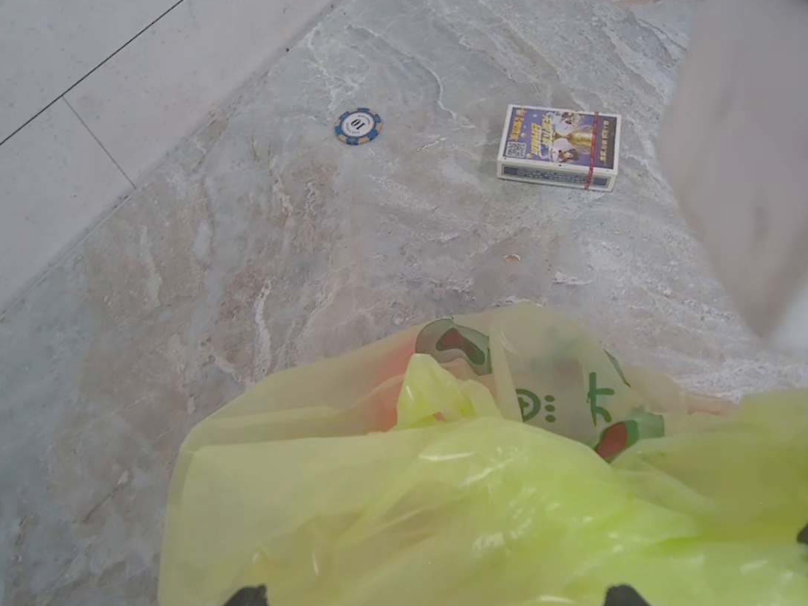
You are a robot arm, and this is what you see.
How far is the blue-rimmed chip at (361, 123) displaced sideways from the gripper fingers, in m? 0.065 left
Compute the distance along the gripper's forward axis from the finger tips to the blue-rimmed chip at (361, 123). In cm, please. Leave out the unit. 37.9
